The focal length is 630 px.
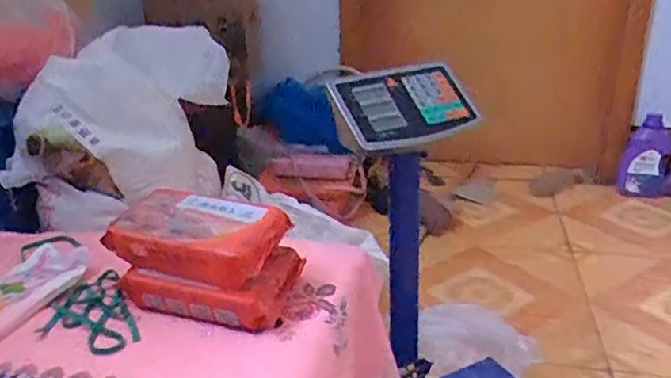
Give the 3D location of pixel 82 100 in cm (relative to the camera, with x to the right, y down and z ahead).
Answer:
(-43.8, -15.4, 107.9)

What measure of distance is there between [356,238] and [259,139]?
0.677 m

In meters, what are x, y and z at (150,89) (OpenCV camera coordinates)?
(-0.330, -0.178, 1.112)

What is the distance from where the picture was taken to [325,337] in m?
0.705

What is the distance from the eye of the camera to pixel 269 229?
73.4 centimetres

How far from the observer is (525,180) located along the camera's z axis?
2.053m

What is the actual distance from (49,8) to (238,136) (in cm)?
74.8

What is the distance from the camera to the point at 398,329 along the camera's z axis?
45.63 inches

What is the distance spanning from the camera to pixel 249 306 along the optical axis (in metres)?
0.668

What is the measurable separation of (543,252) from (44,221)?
1220 millimetres

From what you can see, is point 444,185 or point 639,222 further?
point 444,185

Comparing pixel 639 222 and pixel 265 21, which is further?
pixel 265 21

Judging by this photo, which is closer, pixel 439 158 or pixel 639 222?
pixel 639 222

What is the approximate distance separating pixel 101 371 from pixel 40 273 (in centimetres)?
21.4

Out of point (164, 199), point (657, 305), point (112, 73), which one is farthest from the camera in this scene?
point (657, 305)

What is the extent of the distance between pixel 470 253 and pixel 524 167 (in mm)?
563

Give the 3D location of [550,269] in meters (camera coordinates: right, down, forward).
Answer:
(0.544, 0.205, 1.614)

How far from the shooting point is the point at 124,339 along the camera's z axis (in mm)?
665

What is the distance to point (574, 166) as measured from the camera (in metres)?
2.088

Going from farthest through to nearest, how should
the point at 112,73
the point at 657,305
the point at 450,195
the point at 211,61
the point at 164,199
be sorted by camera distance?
the point at 450,195 → the point at 657,305 → the point at 211,61 → the point at 112,73 → the point at 164,199

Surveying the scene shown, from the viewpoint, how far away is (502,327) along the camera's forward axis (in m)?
1.236

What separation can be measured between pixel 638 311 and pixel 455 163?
2.498ft

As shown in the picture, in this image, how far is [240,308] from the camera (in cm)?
67.5
